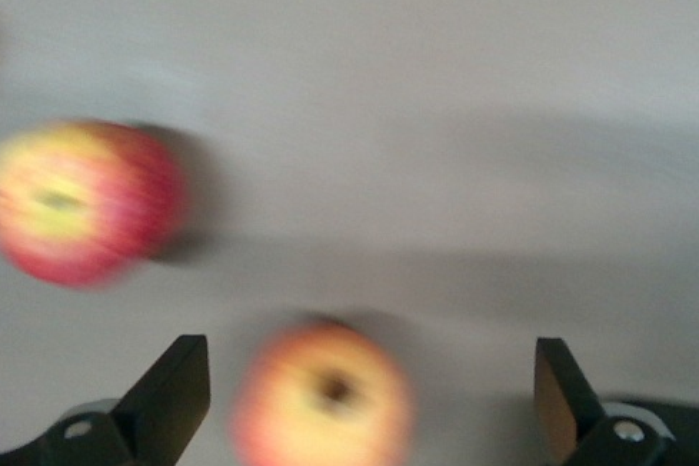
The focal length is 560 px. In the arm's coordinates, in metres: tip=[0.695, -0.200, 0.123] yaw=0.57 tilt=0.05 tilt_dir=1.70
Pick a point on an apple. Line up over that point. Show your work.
Apple: at (323, 412)
Going straight down, the gripper lands at: (381, 268)
Error right in the image ≈ -0.023 m
Error up in the image ≈ -0.041 m
Image right, in the arm's axes = (cos(yaw), sin(yaw)) = (cos(0.57), sin(0.57)) = (0.842, 0.540)
Image up, in the arm's axes = (-sin(yaw), cos(yaw)) = (-0.540, 0.842)
Move = error right × image right + error up × image up = -0.023 × (0.842, 0.540) + (-0.041) × (-0.540, 0.842) = (0.003, -0.047) m
Goal = tip + move = (0.695, -0.200) + (0.003, -0.047) = (0.698, -0.247) m
Distance to move = √(0.003² + (-0.047)²) = 0.047 m
Lined up before the move (within 0.02 m)? 0.047 ≥ 0.02, so no
